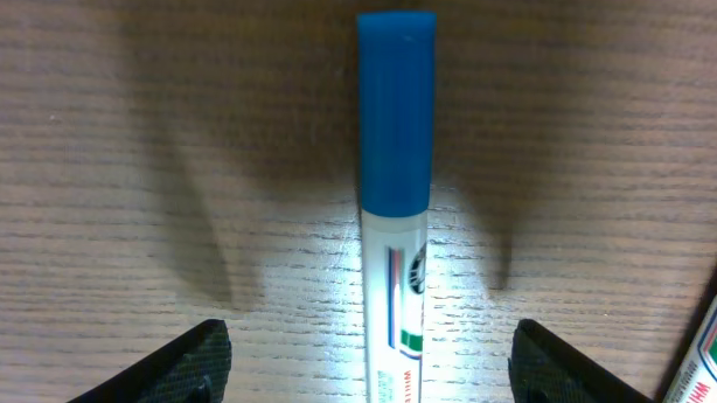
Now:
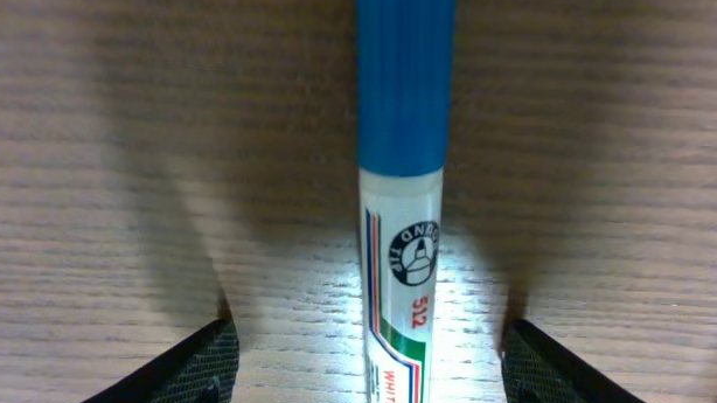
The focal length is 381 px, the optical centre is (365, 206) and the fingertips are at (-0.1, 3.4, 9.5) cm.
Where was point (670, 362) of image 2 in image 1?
[609, 364]
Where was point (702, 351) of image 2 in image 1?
[634, 353]
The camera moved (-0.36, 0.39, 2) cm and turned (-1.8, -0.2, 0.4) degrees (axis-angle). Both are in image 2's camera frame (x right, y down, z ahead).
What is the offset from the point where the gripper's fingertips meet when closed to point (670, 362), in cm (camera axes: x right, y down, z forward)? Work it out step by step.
Match in image 1: (609, 364)
Lens distortion: small
With the camera's turn undone = (609, 364) rotated by (1.8, 0.2, -0.4) degrees = (609, 349)
Parallax in x = 609 - 670 = -61 px
Pixels from centre = 609 - 365 = 244 px
Depth = (focal length * move right - pixels from centre * move ahead) / parallax = (381 * (-0.36) - 244 * 2) / (-61) = (-137.16 - 488) / (-61) = -625.16 / (-61) = 10.2 cm
Right of the camera = (x - centre x) * depth / focal length = (670 - 365) * 10.2 / 381 = 8.2 cm
Down from the camera = (y - centre y) * depth / focal length = (362 - 206) * 10.2 / 381 = 4.2 cm
Offset = (right, down, depth) - fingertips = (8.2, 4.2, 10.2) - (-0.1, 3.4, 9.5) = (8.3, 0.8, 0.7) cm
Would the fingertips close on that exact spot? no
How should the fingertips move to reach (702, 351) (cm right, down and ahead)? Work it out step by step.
Match in image 1: (634, 353)
Lens distortion: small
With the camera's turn undone = (634, 353) rotated by (1.8, 0.2, -0.4) degrees = (634, 338)
Parallax in x = 634 - 702 = -68 px
Pixels from centre = 634 - 365 = 269 px
Depth = (focal length * move right - pixels from centre * move ahead) / parallax = (381 * (-0.36) - 269 * 2) / (-68) = (-137.16 - 538) / (-68) = -675.16 / (-68) = 9.9 cm
Right of the camera = (x - centre x) * depth / focal length = (702 - 365) * 9.9 / 381 = 8.8 cm
Down from the camera = (y - centre y) * depth / focal length = (351 - 206) * 9.9 / 381 = 3.8 cm
Offset = (right, down, depth) - fingertips = (8.8, 3.8, 9.9) - (-0.1, 3.4, 9.5) = (8.9, 0.4, 0.4) cm
Would the fingertips close on that exact spot? no
